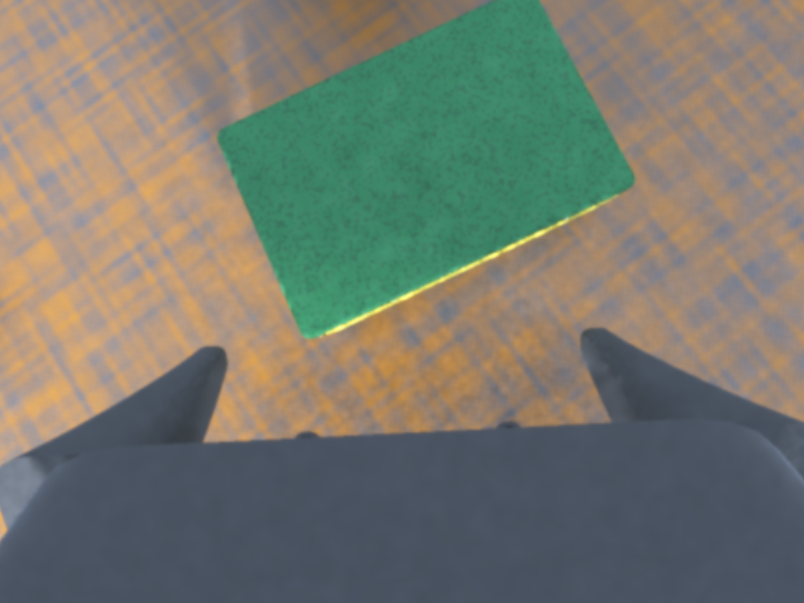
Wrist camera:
Q: In the image from the wrist camera, what shift lines the gripper up on the sponge, in m? A rough figure will do.
A: right: 0.01; up: 0.05
Q: In the approach direction, what's the distance between the fingertips and the surface at <724, 343>, in m? A rough figure will do. Leave out the unit.
A: 0.02
Q: How far ahead of the fingertips, in the direction they point, is the surface at <171, 275>, in m? A rough figure will do. Leave out the unit.
A: 0.04
Q: Is the surface at <171, 275> located on the left relative to the gripper in this image?
A: yes
Q: how far left-right is the surface at <724, 343> relative to the hand
Use m. A rough figure will do.
A: right: 0.10
Q: vertical offset, wrist-cam image, gripper line to the surface at <395, 34>
Use m. A rough figure will do.
A: up: 0.07
Q: how far forward along the gripper's pointing direction is the surface at <395, 34> relative to the finger tips
Use m. A rough figure will do. Leave out the unit.
A: 0.08
